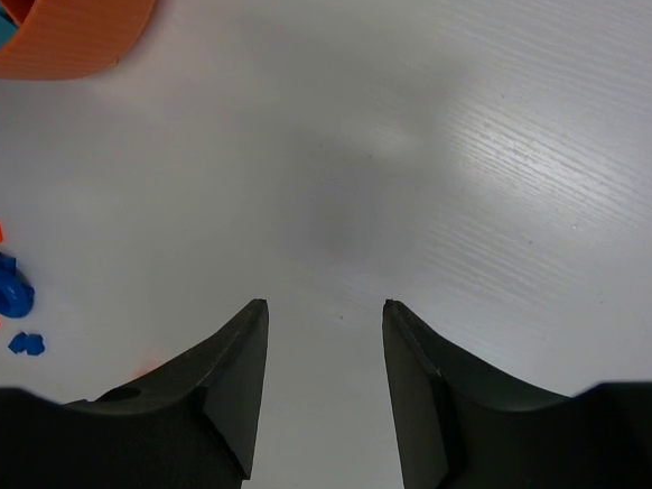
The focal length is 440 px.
- Could you estimate how far the round ribbed orange dish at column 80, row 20 is from the fingertips of the gripper?
A. 10.0 cm
B. 18.1 cm
- B. 18.1 cm
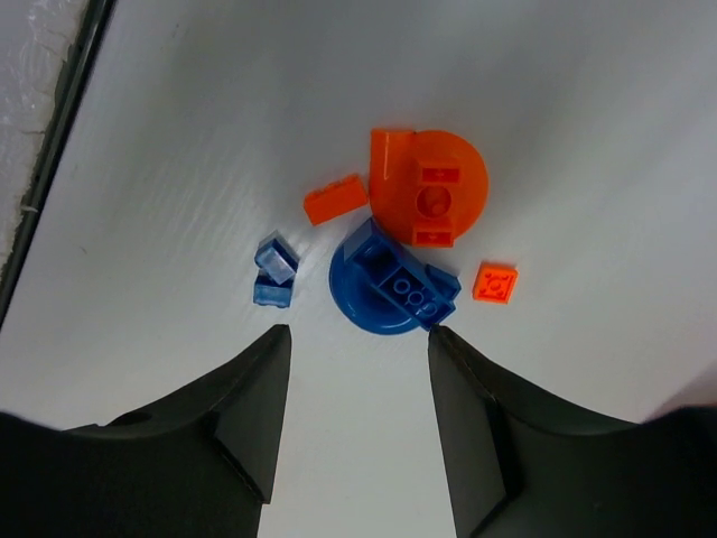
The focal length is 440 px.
- Could you estimate how far the small blue plastic brick at column 275, row 260 is from the fingertips of the gripper?
A. 2.6 cm
B. 5.5 cm
- B. 5.5 cm
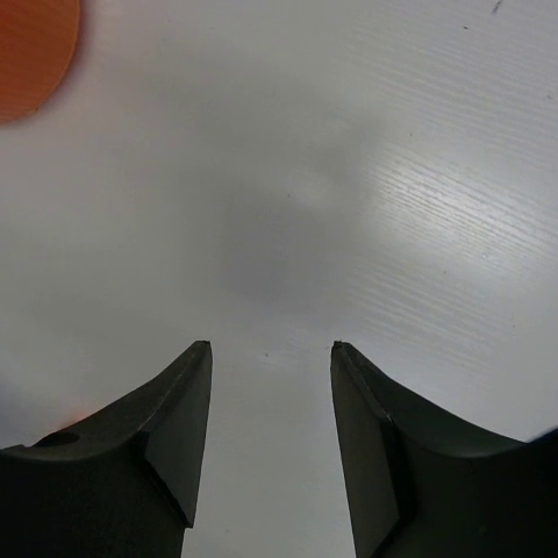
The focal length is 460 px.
- Could you estimate how far the round ribbed orange dish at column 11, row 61 is from the fingertips of the gripper?
A. 19.7 cm
B. 39.6 cm
C. 79.7 cm
- A. 19.7 cm
